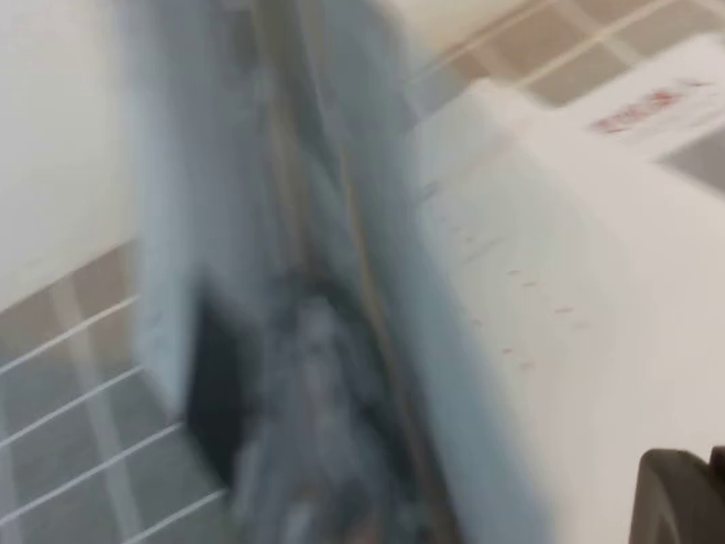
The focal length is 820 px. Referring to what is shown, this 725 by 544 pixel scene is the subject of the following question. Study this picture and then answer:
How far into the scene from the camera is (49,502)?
0.367 metres

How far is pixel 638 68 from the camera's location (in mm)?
438

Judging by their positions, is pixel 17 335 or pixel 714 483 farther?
pixel 17 335

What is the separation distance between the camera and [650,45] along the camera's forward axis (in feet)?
1.474

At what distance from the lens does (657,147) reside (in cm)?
39.5

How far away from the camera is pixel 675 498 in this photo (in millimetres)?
93

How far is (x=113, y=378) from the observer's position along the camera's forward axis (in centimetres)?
40.5

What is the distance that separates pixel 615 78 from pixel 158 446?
0.975 ft

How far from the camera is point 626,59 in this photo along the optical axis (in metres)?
0.447

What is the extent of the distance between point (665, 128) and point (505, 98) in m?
0.088

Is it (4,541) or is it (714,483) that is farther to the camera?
(4,541)

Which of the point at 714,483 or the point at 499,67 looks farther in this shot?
the point at 499,67

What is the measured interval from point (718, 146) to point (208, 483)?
0.276 metres

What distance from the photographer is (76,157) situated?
42.9cm

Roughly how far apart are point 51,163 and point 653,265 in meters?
0.298

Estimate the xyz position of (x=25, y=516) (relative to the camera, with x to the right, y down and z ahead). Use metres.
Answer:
(-0.149, 0.108, 0.366)

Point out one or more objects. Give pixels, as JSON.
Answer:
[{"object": "flat page", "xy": [597, 293]}, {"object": "cover", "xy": [286, 374]}]

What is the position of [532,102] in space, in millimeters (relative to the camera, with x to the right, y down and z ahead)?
(91, -91, 444)
